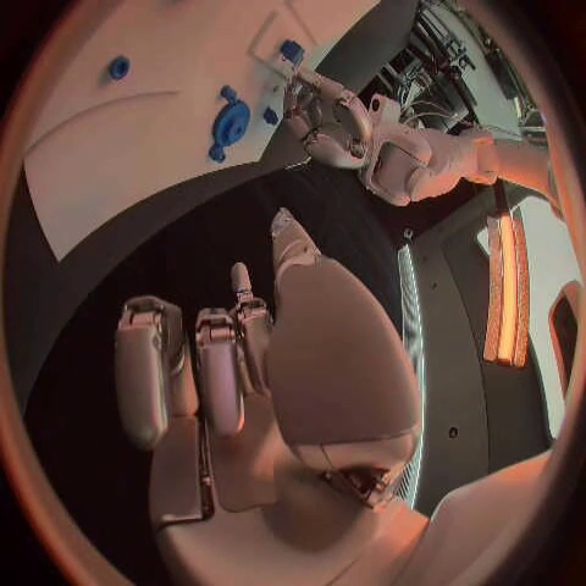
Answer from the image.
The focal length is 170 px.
Q: what is distance of the disc at (231, 121) to the camera
(Unit: cm) Roughly is fine.
A: ~17 cm
Q: Tell me the distance from the viewpoint to point (217, 121). (Unit: cm) Roughly is fine.
A: ~16 cm
Q: What's the z-distance of point (258, 148) from the camera (cm)? Roughly is fine.
A: ~30 cm
Q: What is the depth separation between point (224, 133) and point (399, 214), the farther of the two (cm)? Roughly is fine.
A: ~186 cm
Q: Give an estimate of the distance between point (399, 214) and the disc at (231, 121). (Unit: cm) Roughly is fine.
A: ~267 cm
